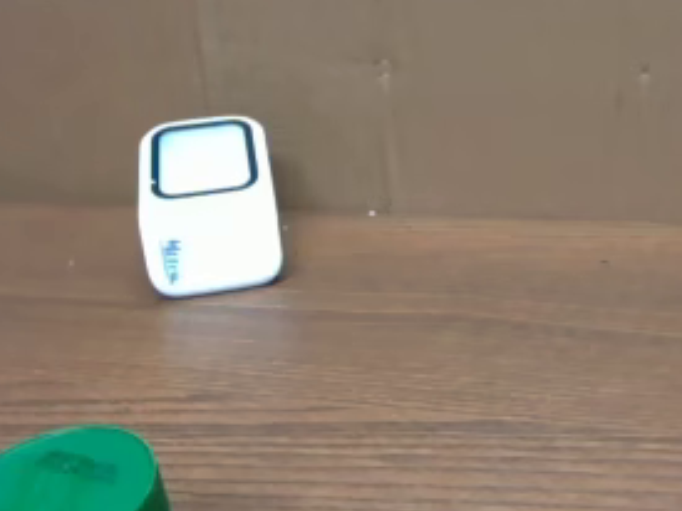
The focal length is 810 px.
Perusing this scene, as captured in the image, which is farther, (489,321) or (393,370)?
(489,321)

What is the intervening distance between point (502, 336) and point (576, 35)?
0.229 m

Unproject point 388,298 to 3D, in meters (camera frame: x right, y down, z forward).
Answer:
(0.033, 0.028, 0.530)

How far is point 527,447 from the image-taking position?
0.383 meters

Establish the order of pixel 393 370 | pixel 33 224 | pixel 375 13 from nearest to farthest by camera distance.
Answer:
1. pixel 393 370
2. pixel 375 13
3. pixel 33 224

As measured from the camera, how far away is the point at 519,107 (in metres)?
0.588

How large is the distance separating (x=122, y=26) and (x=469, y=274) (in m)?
0.349

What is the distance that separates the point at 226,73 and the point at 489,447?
15.46 inches

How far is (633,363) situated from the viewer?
43.4cm

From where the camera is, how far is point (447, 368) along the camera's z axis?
0.451 m

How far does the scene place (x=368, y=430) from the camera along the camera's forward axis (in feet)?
1.342

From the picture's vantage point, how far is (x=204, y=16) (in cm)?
63.7

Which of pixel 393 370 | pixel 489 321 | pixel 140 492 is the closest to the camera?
pixel 140 492

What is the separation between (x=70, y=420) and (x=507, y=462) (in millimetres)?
232

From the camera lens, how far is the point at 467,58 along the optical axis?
1.919 feet

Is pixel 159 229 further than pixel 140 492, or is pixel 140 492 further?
pixel 159 229

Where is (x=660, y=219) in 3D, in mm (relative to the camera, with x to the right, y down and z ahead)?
(244, -27, 590)

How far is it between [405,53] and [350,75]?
4.8 cm

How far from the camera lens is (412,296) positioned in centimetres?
53.0

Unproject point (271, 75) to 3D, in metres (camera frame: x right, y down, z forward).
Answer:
(-0.052, -0.142, 0.641)

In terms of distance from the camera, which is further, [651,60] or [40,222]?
[40,222]

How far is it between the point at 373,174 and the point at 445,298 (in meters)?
0.163

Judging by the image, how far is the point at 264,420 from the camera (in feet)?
1.403
